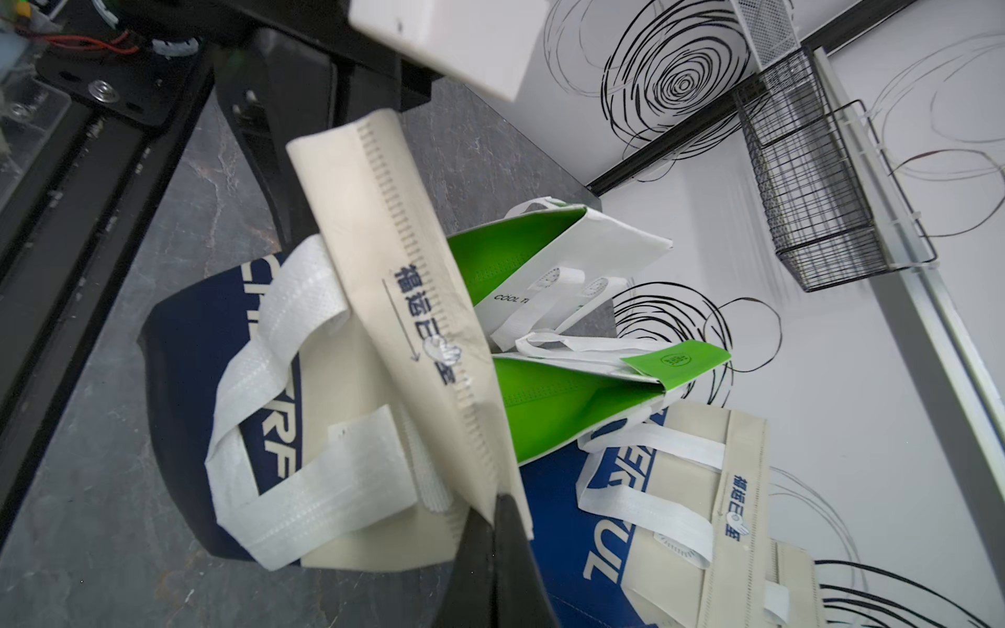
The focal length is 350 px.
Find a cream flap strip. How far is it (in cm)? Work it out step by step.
Location: (399, 276)
Edge pixels: (377, 351), (474, 313)
Apparent size = √((474 - 377)² + (351 - 313)²) = 104 px
True size ≈ 2.8 cm
Distance = focal length · true size / apparent size = 350 · 2.8 / 104 = 9.4 cm
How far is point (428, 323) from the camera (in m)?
0.093
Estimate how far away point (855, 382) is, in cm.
49.0
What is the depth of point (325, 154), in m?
0.095
